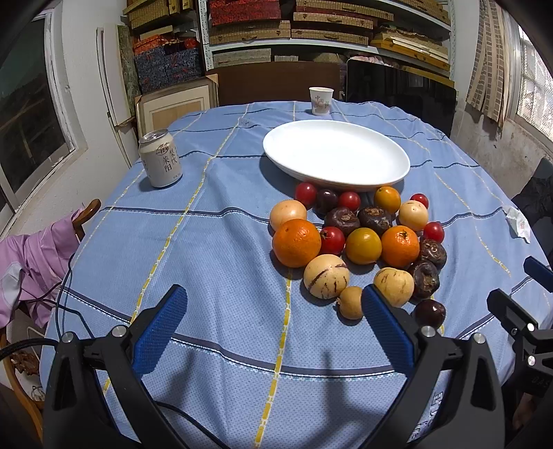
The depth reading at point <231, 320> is 6.7 inches.
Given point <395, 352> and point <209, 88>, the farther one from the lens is point <209, 88>.
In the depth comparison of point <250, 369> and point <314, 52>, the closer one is point <250, 369>.
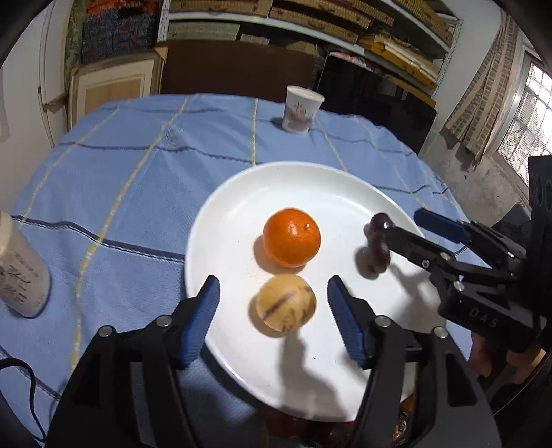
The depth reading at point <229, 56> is 32.8 inches.
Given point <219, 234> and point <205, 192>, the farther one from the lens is point <205, 192>.
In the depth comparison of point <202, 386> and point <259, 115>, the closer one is point <202, 386>.
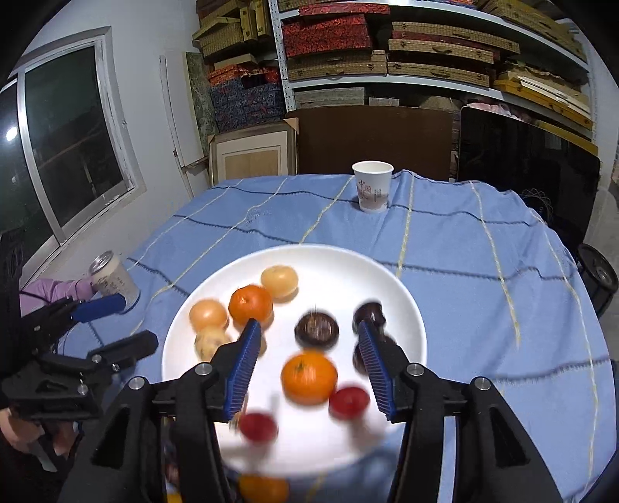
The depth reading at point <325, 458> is 4.9 inches.
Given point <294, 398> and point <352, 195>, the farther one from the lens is point <352, 195>.
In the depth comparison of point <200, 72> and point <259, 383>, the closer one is point <259, 383>.
